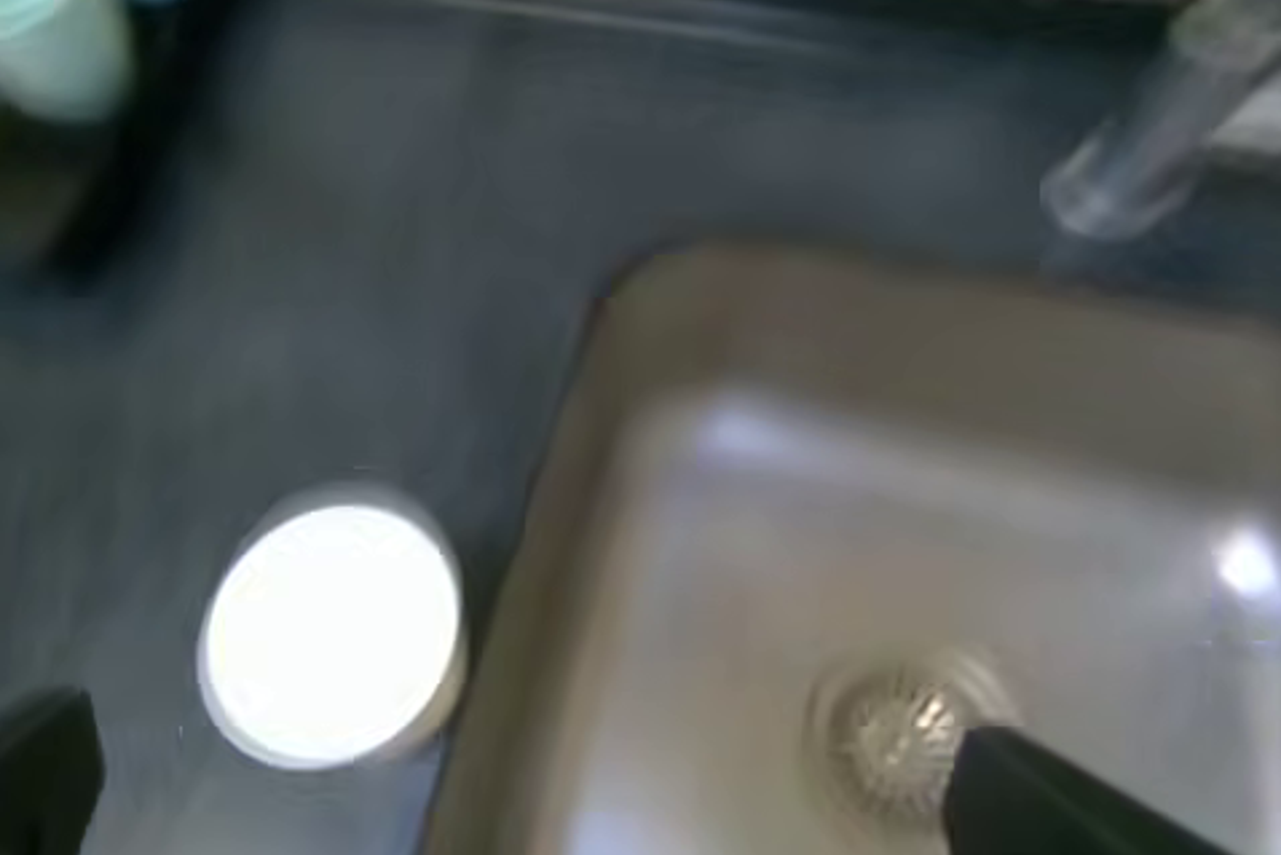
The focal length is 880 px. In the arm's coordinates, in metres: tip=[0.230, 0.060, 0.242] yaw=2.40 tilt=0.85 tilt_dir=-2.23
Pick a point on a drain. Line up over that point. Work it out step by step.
Drain: pixel (893, 733)
Spot straight below the gripper: (582, 763)
Gap right in the image ≈ 0.112 m
Gap up in the image ≈ 0.013 m
Image right, in the arm's axes = (cos(yaw), sin(yaw)) = (cos(2.40), sin(2.40)) = (-0.737, 0.675)
Image up, in the arm's axes = (-sin(yaw), cos(yaw)) = (-0.675, -0.737)
Move = gap right * image right + gap up * image up = 0.112 * (-0.737, 0.675) + 0.013 * (-0.675, -0.737) = (-0.091, 0.066) m
Target = tip + move = (0.230, 0.060) + (-0.091, 0.066) = (0.139, 0.126) m
Distance to move = sqrt((-0.091)^2 + 0.066^2) = 0.112 m
Lined up before the move (within 0.02 m)? 0.112 >= 0.02, so no
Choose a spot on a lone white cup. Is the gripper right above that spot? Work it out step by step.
Lone white cup: pixel (333, 631)
Spot straight below the gripper: (582, 763)
Gap right in the image ≈ -0.073 m
Gap up in the image ≈ 0.036 m
Image right, in the arm's axes = (cos(yaw), sin(yaw)) = (cos(2.40), sin(2.40)) = (-0.737, 0.675)
Image up, in the arm's axes = (-sin(yaw), cos(yaw)) = (-0.675, -0.737)
Move = gap right * image right + gap up * image up = -0.073 * (-0.737, 0.675) + 0.036 * (-0.675, -0.737) = (0.030, -0.076) m
Target = tip + move = (0.230, 0.060) + (0.030, -0.076) = (0.260, -0.016) m
Distance to move = sqrt(0.030^2 + (-0.076)^2) = 0.082 m
Lined up (within 0.02 m)? 0.082 >= 0.02, so no
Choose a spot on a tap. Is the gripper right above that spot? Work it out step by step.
Tap: pixel (1183, 105)
Spot straight below the gripper: (582, 763)
Gap right in the image ≈ 0.237 m
Gap up in the image ≈ 0.250 m
Image right, in the arm's axes = (cos(yaw), sin(yaw)) = (cos(2.40), sin(2.40)) = (-0.737, 0.675)
Image up, in the arm's axes = (-sin(yaw), cos(yaw)) = (-0.675, -0.737)
Move = gap right * image right + gap up * image up = 0.237 * (-0.737, 0.675) + 0.250 * (-0.675, -0.737) = (-0.343, -0.024) m
Target = tip + move = (0.230, 0.060) + (-0.343, -0.024) = (-0.113, 0.036) m
Distance to move = sqrt((-0.343)^2 + (-0.024)^2) = 0.344 m
Lined up (within 0.02 m)? 0.344 >= 0.02, so no
